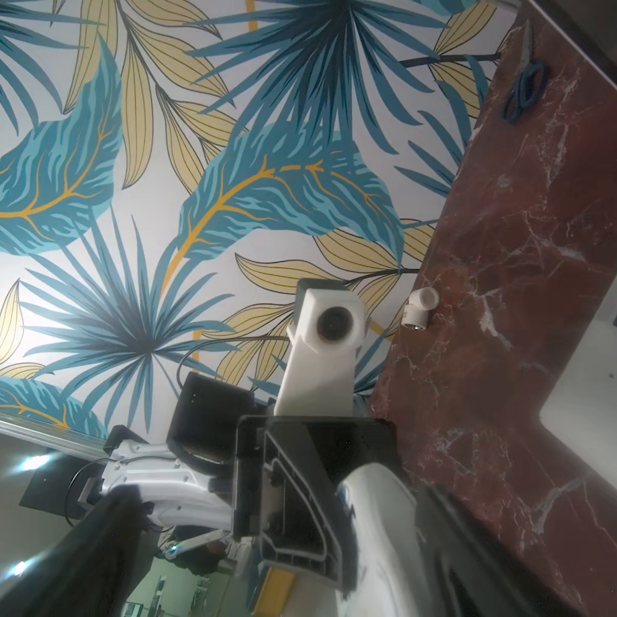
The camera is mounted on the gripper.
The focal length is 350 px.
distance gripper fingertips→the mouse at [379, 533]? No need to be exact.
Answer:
about 41 millimeters
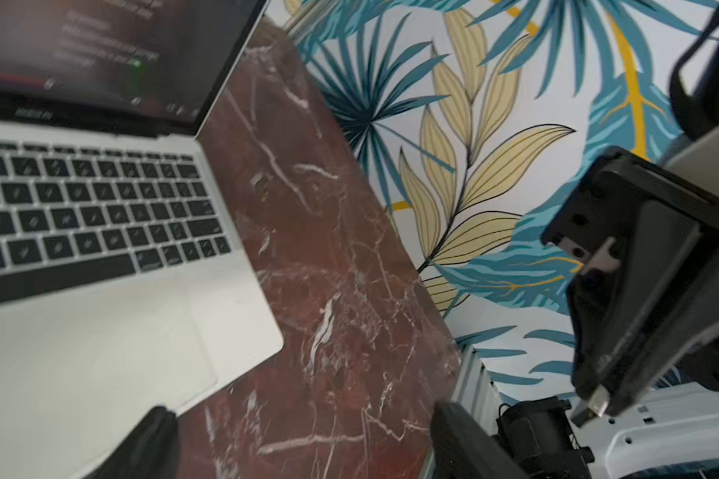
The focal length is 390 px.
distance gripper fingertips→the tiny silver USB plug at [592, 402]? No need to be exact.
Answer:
about 116 millimeters
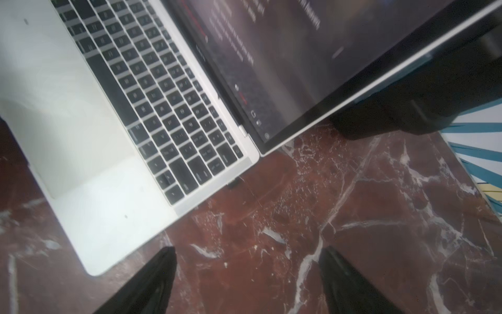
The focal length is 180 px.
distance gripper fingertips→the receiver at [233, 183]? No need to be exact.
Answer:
about 134 millimeters
